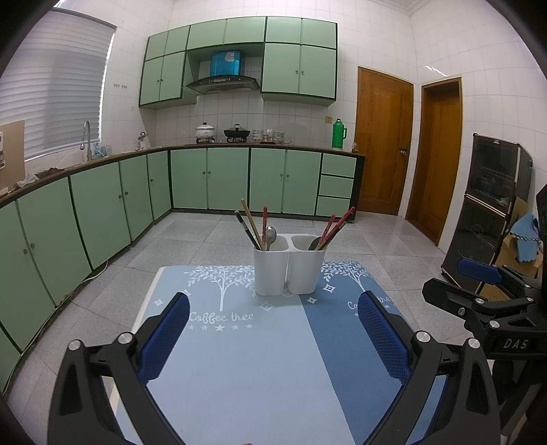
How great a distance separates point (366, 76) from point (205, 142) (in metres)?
2.246

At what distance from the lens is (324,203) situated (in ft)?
7.264

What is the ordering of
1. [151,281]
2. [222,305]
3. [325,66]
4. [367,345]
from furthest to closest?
1. [325,66]
2. [151,281]
3. [222,305]
4. [367,345]

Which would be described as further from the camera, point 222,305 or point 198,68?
point 198,68

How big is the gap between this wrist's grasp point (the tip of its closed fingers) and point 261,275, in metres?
0.311

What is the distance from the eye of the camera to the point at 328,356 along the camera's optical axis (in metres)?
0.318

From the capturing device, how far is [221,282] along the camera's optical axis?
1.606 ft

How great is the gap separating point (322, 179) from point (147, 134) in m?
2.260

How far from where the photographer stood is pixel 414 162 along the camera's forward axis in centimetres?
231.6

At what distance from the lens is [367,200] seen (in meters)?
2.727

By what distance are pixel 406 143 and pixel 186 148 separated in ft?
9.405

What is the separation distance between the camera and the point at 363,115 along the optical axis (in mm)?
2233

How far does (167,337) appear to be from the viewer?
7.7 cm

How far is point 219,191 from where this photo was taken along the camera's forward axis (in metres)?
2.216

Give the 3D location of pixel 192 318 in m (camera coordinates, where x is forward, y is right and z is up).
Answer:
(0.377, -0.164, -0.172)

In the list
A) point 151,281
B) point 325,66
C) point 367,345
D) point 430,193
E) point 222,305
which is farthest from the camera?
point 430,193

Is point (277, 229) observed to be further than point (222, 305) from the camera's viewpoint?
Yes

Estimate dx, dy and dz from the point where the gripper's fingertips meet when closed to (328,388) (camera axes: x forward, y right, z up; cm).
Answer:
(12.7, 8.8, -21.2)

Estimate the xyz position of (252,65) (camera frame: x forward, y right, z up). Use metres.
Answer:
(2.014, -0.266, 2.097)

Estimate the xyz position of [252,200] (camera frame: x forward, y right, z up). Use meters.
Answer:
(2.248, -0.229, 0.346)

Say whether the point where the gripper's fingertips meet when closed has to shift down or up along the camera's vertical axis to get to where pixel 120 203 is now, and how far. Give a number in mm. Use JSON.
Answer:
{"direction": "up", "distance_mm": 269}

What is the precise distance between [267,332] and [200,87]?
98.67 inches

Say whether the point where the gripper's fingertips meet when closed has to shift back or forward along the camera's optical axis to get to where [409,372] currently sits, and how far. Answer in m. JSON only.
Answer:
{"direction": "back", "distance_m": 0.077}

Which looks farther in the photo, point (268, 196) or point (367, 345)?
point (268, 196)

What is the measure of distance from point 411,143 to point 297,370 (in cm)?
315.5

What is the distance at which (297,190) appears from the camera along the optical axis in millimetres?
2174

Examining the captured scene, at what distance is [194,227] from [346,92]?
2441mm
